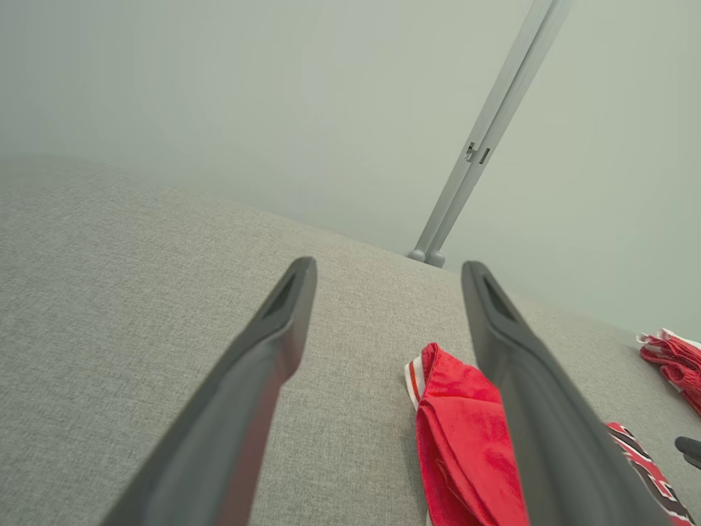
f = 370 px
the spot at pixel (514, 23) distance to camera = 23 inches
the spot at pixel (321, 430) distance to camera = 9 inches
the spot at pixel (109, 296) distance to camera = 10 inches
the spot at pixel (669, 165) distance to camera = 28 inches
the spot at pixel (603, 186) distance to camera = 29 inches
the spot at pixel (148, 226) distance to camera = 14 inches
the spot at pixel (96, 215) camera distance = 13 inches
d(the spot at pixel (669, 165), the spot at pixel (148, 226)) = 38 inches
